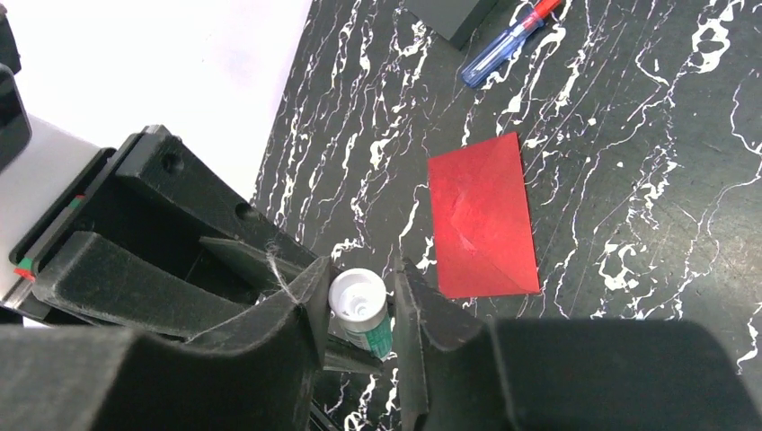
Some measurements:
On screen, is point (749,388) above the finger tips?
No
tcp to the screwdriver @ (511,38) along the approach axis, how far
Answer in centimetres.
32.1 cm
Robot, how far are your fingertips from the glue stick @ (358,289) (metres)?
0.016 m
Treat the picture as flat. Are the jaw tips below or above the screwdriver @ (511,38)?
Below
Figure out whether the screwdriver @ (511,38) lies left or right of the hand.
Right
